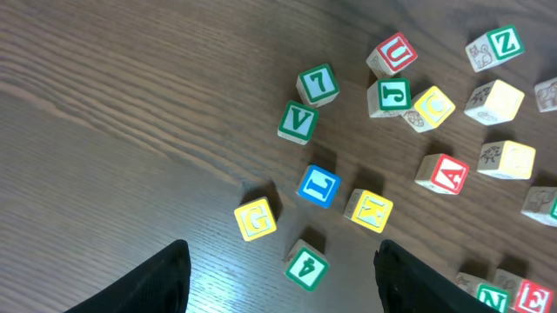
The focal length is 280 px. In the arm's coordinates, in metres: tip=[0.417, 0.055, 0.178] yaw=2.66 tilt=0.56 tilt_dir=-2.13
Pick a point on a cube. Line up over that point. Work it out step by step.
Cube: pixel (368, 209)
Spot straight below the gripper: (270, 213)
Error right in the picture: about 0.087 m
Error up in the picture: about 0.004 m
Picture right, in the arm's axes = (cos(yaw), sin(yaw)) = (cos(2.66), sin(2.66)) = (-0.886, 0.463)
Picture up, in the arm's axes = (-sin(yaw), cos(yaw)) = (-0.463, -0.886)
Move = error right * picture right + error up * picture up = 0.087 * (-0.886, 0.463) + 0.004 * (-0.463, -0.886) = (-0.079, 0.037) m
New position = tip + move = (0.417, 0.055) + (-0.079, 0.037) = (0.338, 0.092) m
Distance to move = sqrt((-0.079)^2 + 0.037^2) = 0.087 m
Lined up before moving (within 0.02 m)? 0.087 >= 0.02, so no
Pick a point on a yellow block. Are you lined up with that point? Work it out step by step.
Yellow block: pixel (254, 214)
Spot straight below the gripper: (270, 213)
Error right in the picture: about -0.014 m
Error up in the picture: about -0.001 m
Picture right, in the arm's axes = (cos(yaw), sin(yaw)) = (cos(2.66), sin(2.66)) = (-0.886, 0.463)
Picture up, in the arm's axes = (-sin(yaw), cos(yaw)) = (-0.463, -0.886)
Move = error right * picture right + error up * picture up = -0.014 * (-0.886, 0.463) + (-0.001) * (-0.463, -0.886) = (0.013, -0.006) m
New position = tip + move = (0.417, 0.055) + (0.013, -0.006) = (0.430, 0.049) m
Distance to move = sqrt(0.013^2 + (-0.006)^2) = 0.014 m
Lined up (within 0.02 m)? 0.014 < 0.02, so yes
